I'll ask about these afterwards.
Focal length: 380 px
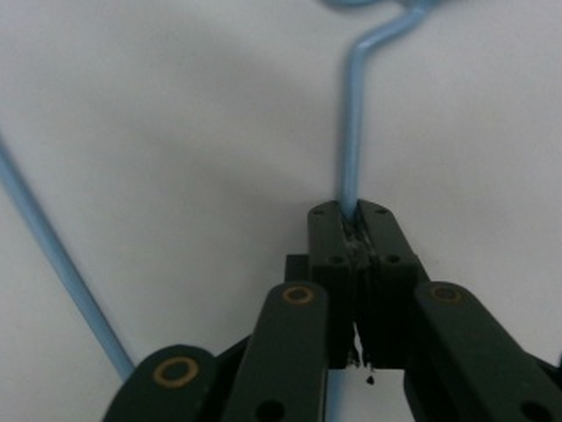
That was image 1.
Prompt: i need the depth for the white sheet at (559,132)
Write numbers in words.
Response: nine centimetres

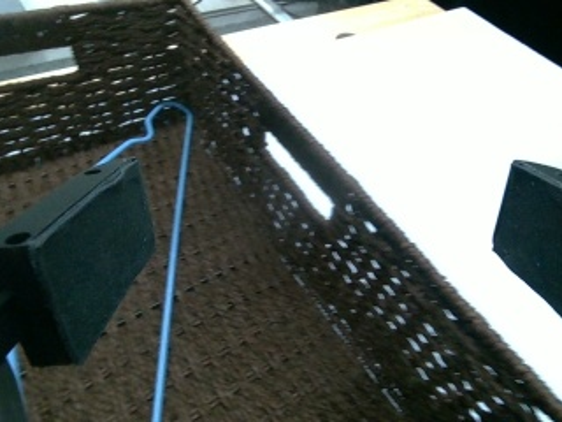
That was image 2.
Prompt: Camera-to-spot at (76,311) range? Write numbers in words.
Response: seven centimetres

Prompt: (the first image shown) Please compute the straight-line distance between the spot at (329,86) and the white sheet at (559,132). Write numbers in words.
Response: six centimetres

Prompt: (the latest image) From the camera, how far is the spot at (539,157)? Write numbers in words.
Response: forty-two centimetres

